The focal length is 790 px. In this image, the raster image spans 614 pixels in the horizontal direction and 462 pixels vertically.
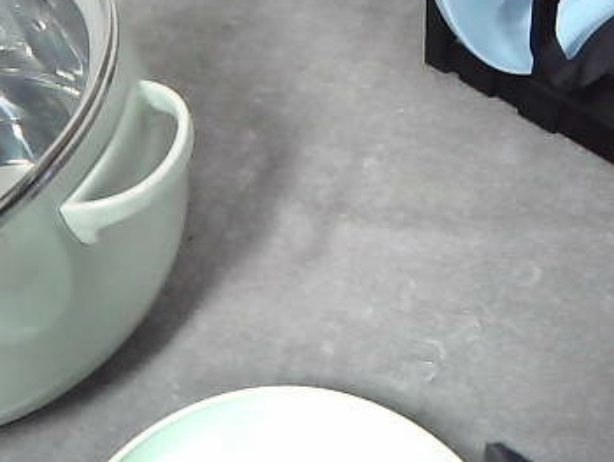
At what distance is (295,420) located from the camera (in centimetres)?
35.4

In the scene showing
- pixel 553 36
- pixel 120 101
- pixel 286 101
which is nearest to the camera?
pixel 120 101

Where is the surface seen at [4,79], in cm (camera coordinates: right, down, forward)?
(-16.8, -8.4, 43.5)

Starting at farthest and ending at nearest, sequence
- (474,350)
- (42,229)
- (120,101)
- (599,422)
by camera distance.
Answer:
1. (474,350)
2. (599,422)
3. (120,101)
4. (42,229)

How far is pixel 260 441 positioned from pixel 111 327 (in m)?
0.087

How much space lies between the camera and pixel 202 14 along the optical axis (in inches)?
21.86

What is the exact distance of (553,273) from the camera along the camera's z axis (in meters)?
0.402

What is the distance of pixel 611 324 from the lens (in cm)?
38.3

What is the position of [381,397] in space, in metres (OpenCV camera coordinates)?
(0.035, 0.078, 0.373)

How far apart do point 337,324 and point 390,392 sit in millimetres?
45

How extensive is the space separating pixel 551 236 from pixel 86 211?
0.775 ft

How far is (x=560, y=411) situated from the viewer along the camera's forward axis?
0.361m

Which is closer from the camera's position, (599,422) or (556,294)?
(599,422)

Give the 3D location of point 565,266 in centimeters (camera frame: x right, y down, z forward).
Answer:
(12.6, 1.8, 40.4)

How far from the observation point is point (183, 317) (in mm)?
412

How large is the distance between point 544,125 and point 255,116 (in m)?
0.166

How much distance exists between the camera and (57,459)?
1.220 feet

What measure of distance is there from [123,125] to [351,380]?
160 mm

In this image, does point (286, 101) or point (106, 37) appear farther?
point (286, 101)

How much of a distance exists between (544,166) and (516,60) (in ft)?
0.189

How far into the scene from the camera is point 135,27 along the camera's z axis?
0.557 m

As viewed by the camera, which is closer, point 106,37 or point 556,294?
point 106,37

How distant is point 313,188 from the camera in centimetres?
45.2
